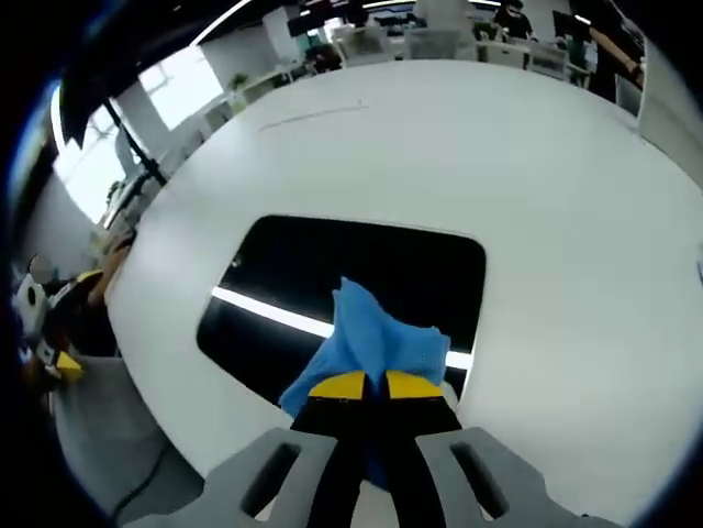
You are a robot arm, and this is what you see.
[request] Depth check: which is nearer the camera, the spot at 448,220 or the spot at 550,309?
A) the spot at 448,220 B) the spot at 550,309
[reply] B
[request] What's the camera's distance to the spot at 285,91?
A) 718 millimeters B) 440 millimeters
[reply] A
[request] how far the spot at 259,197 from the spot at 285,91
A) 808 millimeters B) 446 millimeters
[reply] A
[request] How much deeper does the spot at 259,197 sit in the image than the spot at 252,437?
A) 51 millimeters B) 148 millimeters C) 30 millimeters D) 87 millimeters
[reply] B
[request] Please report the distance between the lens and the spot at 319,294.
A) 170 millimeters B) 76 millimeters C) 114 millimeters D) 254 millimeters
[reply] A
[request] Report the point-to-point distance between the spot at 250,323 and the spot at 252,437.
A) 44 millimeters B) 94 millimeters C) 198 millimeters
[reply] B
